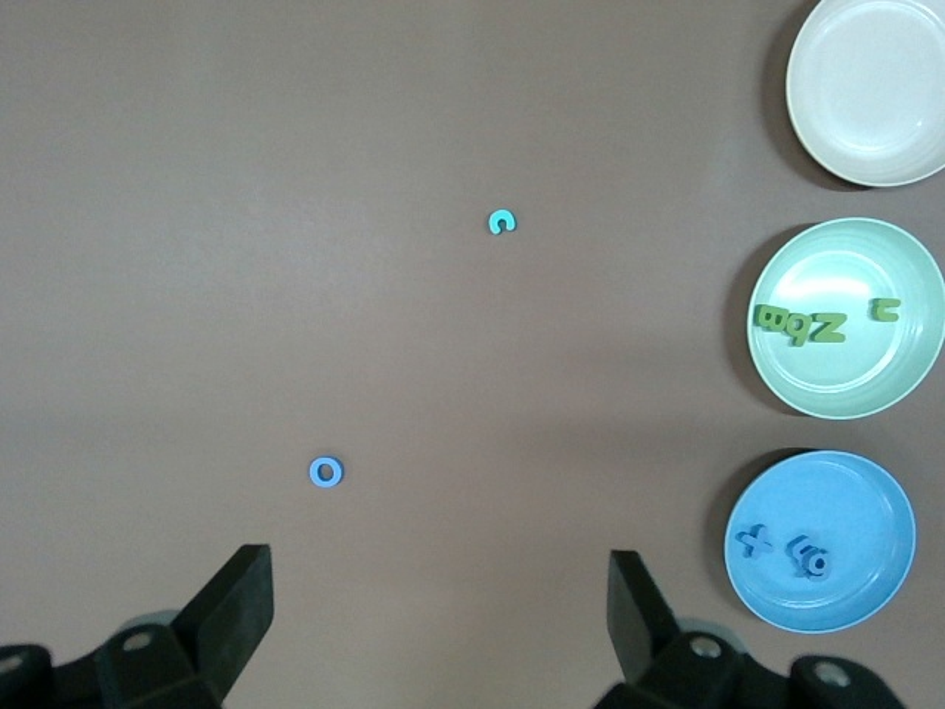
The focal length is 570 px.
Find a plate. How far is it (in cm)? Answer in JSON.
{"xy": [821, 528], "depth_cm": 60.2}
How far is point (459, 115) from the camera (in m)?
0.556
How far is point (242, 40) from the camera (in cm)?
54.5
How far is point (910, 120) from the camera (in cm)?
55.8
